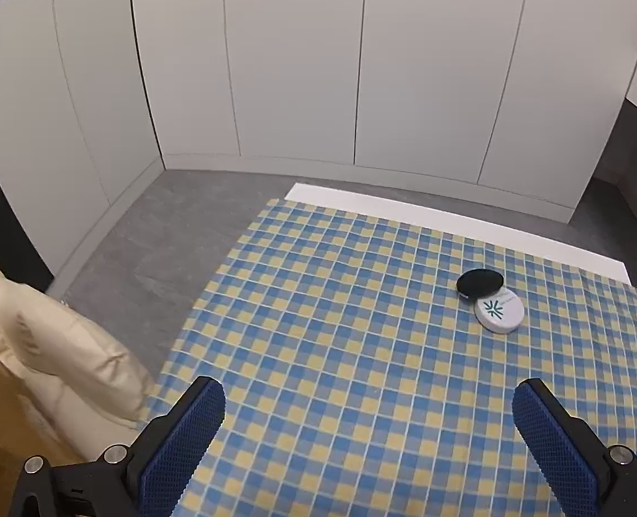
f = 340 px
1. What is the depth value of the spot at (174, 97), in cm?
about 120.9 cm
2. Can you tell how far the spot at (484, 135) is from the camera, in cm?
about 102.0 cm
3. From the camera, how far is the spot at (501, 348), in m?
about 0.307 m
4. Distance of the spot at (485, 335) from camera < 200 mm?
nope
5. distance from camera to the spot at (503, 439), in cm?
about 24.1 cm
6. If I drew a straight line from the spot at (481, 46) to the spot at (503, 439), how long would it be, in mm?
about 1042 mm
